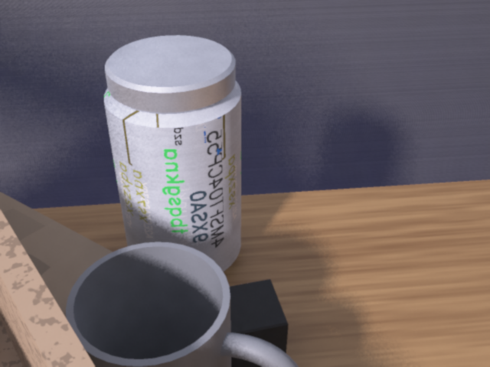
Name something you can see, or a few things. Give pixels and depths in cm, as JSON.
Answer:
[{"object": "jar", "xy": [177, 143], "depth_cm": 28.9}]

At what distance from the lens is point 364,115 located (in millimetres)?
829

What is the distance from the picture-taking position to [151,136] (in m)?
0.287

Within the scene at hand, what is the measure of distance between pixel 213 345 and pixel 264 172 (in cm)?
65.4

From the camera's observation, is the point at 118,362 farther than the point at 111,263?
No

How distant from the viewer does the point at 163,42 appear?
31.9 centimetres

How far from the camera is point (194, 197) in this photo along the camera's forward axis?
31.3cm

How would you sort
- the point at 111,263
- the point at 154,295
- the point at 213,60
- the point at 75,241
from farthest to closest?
1. the point at 75,241
2. the point at 213,60
3. the point at 154,295
4. the point at 111,263

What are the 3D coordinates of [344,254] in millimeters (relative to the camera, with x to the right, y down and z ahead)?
(67, 48, 382)

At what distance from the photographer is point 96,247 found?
1.266 ft

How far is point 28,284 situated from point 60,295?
0.535ft

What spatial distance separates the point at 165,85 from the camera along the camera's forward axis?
0.277 meters

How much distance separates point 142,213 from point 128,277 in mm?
63

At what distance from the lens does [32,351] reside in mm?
204

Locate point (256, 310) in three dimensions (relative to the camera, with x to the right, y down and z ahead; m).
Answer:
(0.006, 0.067, 0.299)

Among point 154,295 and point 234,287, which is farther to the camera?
point 234,287

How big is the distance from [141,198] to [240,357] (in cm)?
12.0

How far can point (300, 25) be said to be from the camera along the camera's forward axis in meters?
0.736
